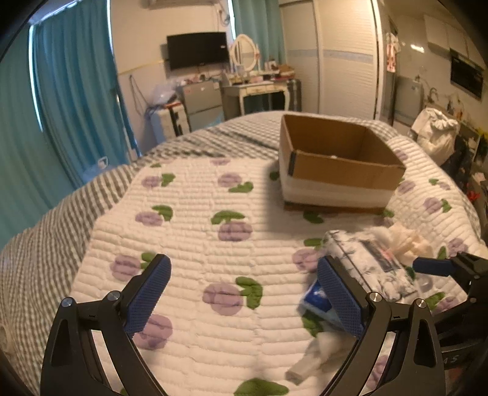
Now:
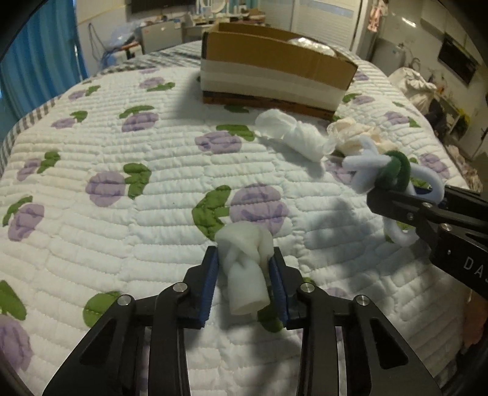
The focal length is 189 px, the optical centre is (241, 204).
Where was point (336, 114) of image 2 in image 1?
[386, 208]
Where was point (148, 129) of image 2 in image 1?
[246, 241]
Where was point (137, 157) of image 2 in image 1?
[245, 271]
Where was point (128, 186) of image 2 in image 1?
[245, 298]
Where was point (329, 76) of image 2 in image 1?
[384, 182]
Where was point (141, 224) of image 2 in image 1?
[264, 328]
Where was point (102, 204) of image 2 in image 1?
[225, 313]
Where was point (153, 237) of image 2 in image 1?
[276, 337]
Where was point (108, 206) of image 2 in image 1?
[232, 315]
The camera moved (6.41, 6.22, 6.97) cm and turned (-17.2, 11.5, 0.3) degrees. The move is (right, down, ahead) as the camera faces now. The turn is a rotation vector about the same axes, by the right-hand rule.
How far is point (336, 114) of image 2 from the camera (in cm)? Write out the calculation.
In image 1: (386, 208)
Lens distortion: too large to triangulate
Depth by eye ≈ 26.4 cm
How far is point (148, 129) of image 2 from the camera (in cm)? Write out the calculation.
In image 1: (246, 241)
Lens distortion: too large to triangulate
Depth by eye ≈ 19.0 cm
